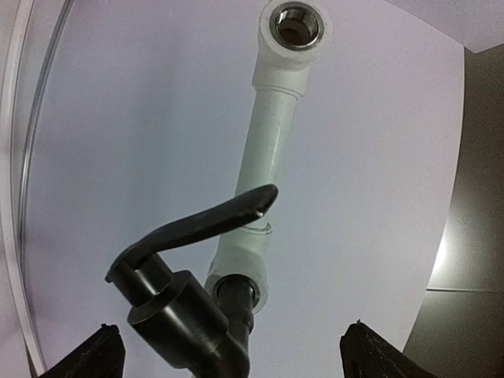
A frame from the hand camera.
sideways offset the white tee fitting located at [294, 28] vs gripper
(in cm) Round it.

right 3

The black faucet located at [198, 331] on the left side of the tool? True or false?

True.

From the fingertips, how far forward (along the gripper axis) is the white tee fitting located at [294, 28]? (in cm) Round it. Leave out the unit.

9

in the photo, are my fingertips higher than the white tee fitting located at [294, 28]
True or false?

False.

